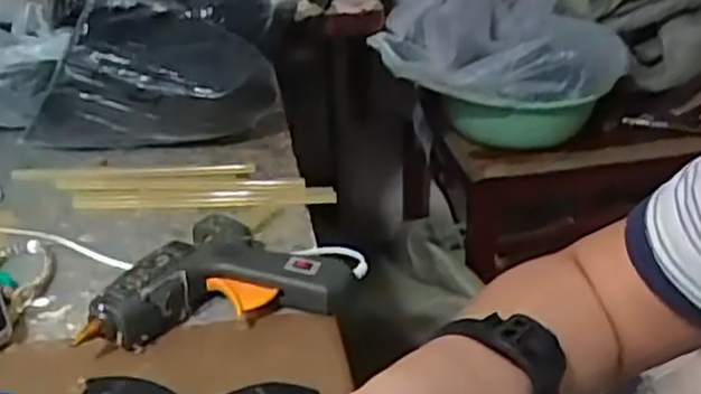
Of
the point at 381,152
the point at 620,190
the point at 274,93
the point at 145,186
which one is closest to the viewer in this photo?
the point at 145,186

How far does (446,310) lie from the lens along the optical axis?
130.3 cm

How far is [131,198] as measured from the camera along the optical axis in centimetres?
77.6

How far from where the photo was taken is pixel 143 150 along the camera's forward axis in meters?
0.86

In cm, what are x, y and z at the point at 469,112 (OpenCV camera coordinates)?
(19.2, -13.6, 120.0)

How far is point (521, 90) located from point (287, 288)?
70.3 centimetres

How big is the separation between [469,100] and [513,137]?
113 millimetres

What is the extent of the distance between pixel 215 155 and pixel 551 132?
0.65 metres

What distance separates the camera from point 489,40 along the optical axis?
1215mm

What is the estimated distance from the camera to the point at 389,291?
4.114 feet

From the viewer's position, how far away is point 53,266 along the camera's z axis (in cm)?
68.4

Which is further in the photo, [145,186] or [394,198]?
[394,198]

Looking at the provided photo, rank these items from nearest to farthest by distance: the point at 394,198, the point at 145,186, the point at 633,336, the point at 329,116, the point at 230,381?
the point at 633,336, the point at 230,381, the point at 145,186, the point at 329,116, the point at 394,198

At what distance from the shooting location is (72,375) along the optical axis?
1.821 ft

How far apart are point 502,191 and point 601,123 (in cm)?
24.7

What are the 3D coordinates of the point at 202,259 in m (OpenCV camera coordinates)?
(-0.122, 0.051, 0.615)

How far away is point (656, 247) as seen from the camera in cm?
35.5

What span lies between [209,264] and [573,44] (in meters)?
0.79

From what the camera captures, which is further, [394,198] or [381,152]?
[394,198]

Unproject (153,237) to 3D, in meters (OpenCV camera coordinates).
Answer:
(-0.192, 0.040, 0.730)

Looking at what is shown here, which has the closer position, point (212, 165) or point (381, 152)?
point (212, 165)

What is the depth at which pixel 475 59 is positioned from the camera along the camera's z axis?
46.99 inches

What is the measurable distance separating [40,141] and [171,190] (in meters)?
0.21
